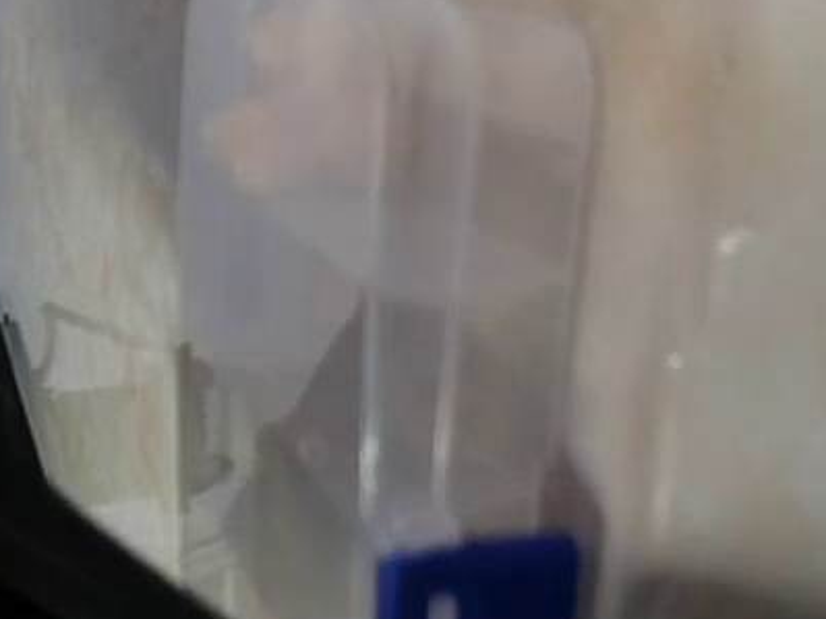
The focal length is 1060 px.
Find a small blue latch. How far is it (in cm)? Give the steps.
Position in the image: (510, 588)
Edge pixels: (379, 592), (576, 592)
Apparent span = 576 − 379 = 197 px
Actual span ≈ 1.9 cm
Distance from the camera = focal length × actual span / apparent span = 1060 × 1.9 / 197 = 10.2 cm
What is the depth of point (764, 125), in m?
0.08
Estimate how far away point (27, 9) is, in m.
0.44
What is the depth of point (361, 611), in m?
0.14
